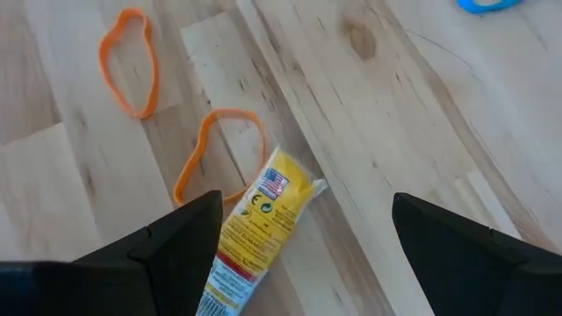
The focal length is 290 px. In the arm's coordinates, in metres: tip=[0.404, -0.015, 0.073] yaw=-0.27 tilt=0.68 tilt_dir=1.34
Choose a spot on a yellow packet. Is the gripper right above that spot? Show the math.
Yellow packet: at (255, 232)
Spot straight below the gripper: (304, 225)
Offset right in the image ≈ -0.025 m
Offset up in the image ≈ -0.005 m
Image right, in the arm's axes = (cos(yaw), sin(yaw)) = (cos(-0.27), sin(-0.27)) = (0.964, -0.267)
Image up, in the arm's axes = (-sin(yaw), cos(yaw)) = (0.267, 0.964)
Move = offset right × image right + offset up × image up = -0.025 × (0.964, -0.267) + (-0.005) × (0.267, 0.964) = (-0.025, 0.002) m
New position = tip + move = (0.404, -0.015) + (-0.025, 0.002) = (0.379, -0.013) m
Length of the move = √((-0.025)² + 0.002²) = 0.025 m
Lined up (within 0.02 m)? 0.025 ≥ 0.02, so no
